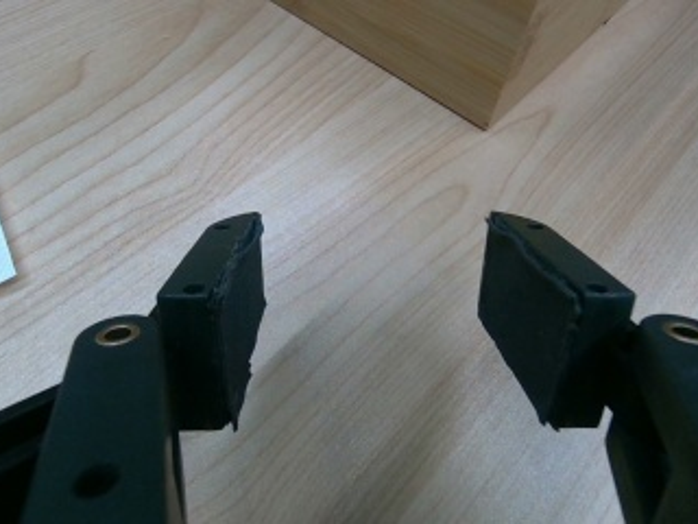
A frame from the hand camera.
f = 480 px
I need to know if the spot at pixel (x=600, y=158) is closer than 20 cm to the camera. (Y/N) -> Y
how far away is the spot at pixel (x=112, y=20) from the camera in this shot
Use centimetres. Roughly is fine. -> Around 18 cm.
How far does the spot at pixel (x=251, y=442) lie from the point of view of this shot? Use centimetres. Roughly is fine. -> Roughly 10 cm.
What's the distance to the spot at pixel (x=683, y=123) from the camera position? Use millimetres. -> Maybe 164 mm.
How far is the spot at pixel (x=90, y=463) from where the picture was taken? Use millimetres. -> Around 43 mm.
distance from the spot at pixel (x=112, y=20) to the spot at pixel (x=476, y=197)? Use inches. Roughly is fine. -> 6 in
